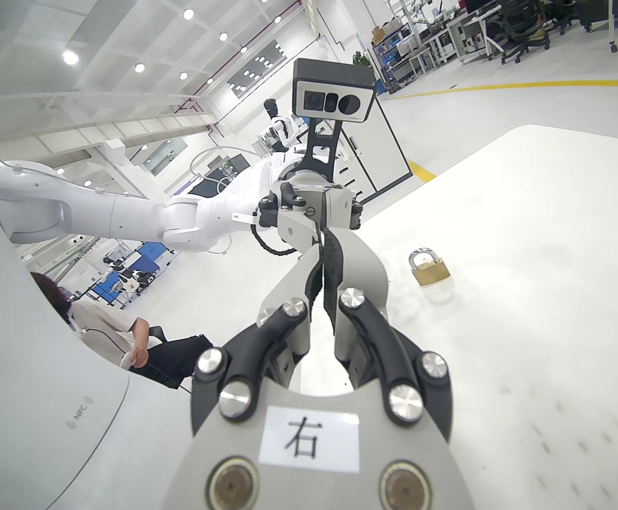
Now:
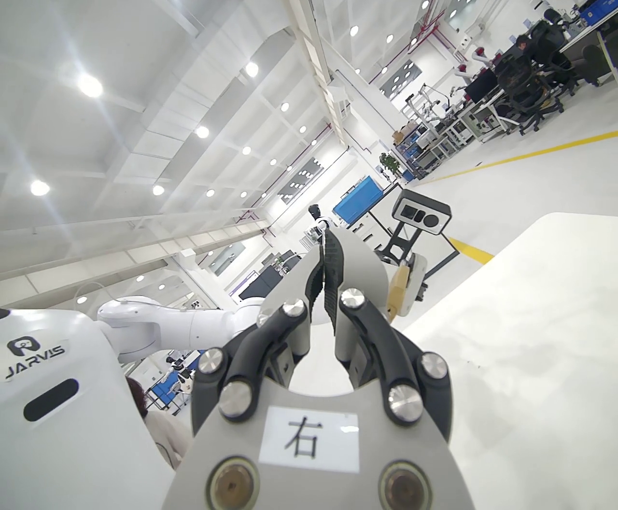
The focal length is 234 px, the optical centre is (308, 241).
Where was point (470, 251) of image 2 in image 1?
[422, 174]
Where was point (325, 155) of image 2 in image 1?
[290, 40]
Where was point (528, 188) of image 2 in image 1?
[491, 120]
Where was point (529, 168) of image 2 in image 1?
[498, 100]
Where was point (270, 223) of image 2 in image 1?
[218, 119]
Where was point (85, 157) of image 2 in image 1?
out of view
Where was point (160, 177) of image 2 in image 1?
[72, 40]
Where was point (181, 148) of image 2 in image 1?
[100, 2]
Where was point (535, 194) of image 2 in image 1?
[495, 127]
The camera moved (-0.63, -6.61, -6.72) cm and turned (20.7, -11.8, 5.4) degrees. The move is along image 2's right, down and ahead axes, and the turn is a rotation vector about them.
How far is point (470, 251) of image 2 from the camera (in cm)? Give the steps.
In image 1: (422, 174)
Lens distortion: small
Without the rotation = (422, 174) rotated by (-20.7, 11.8, -5.4) degrees = (478, 244)
Parallax in x = 478 - 470 = 8 px, too small to triangulate
Depth ~ 206.7 cm
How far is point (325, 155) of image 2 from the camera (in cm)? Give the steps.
In image 1: (290, 40)
Lens distortion: too large to triangulate
Depth ~ 658.6 cm
